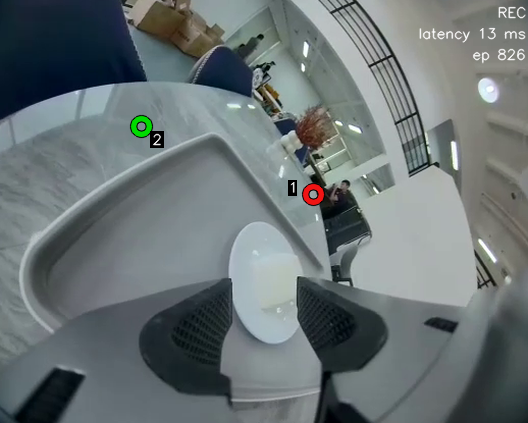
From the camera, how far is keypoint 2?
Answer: ~13.2 centimeters
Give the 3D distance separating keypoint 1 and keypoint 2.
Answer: ~74.0 centimeters
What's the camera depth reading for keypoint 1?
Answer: ~76.1 centimeters
